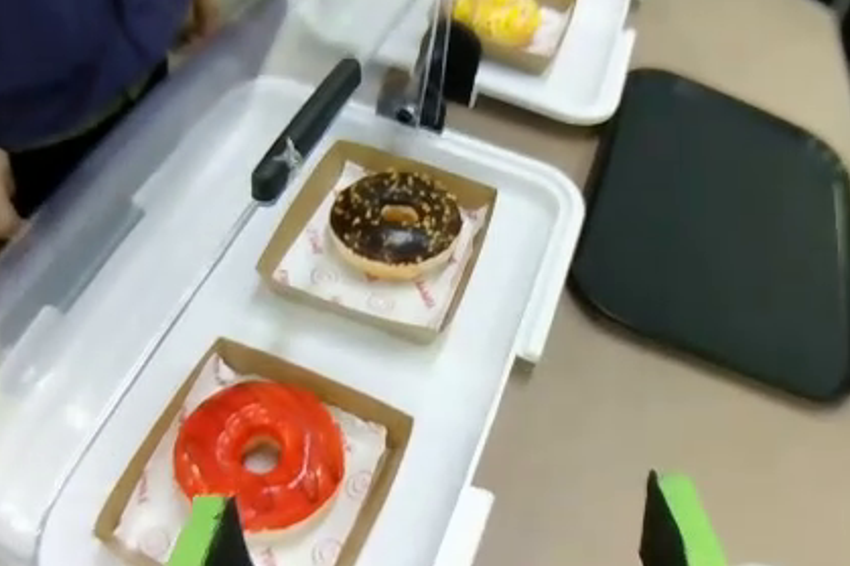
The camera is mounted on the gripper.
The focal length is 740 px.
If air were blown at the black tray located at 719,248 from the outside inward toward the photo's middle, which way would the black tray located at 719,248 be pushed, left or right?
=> Left
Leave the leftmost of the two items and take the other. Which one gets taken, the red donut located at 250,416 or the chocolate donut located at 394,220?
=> The chocolate donut
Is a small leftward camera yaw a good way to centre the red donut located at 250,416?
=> Yes
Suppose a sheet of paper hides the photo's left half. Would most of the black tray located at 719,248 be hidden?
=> No
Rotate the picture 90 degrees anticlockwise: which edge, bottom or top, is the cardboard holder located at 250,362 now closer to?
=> Bottom
